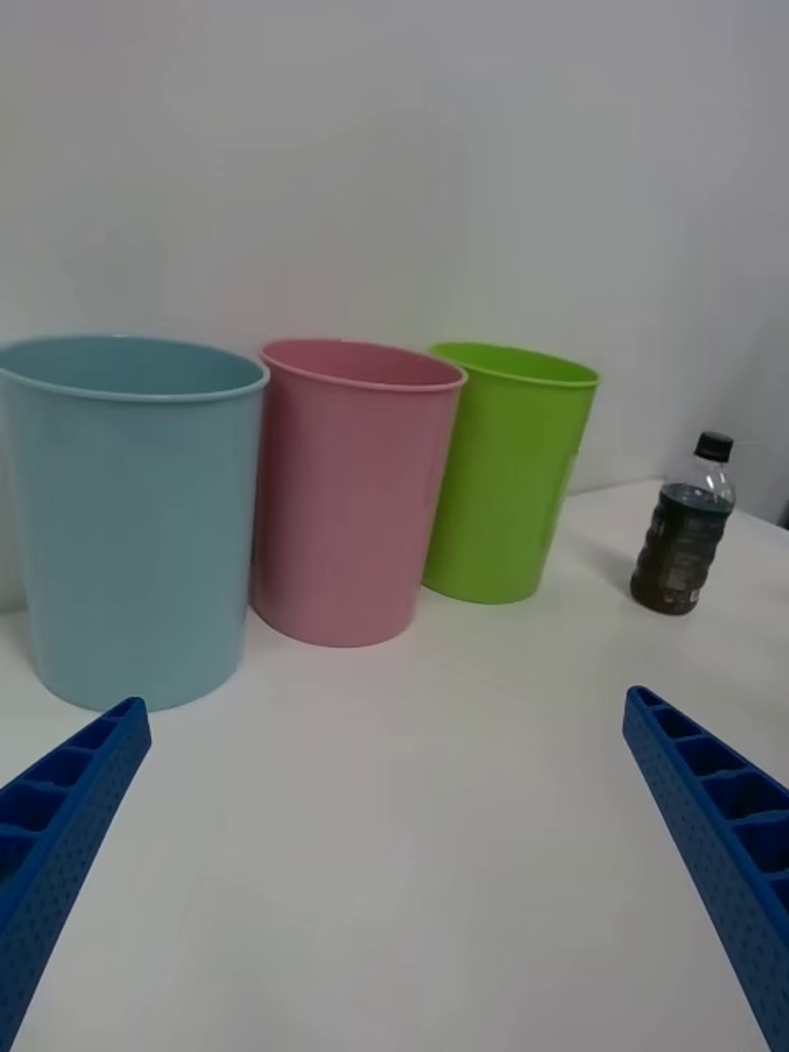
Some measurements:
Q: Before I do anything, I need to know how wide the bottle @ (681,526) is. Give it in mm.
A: 67
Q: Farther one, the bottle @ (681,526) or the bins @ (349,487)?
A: bottle
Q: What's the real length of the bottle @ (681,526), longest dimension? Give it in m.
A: 0.184
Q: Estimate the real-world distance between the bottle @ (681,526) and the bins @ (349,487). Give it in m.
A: 0.340
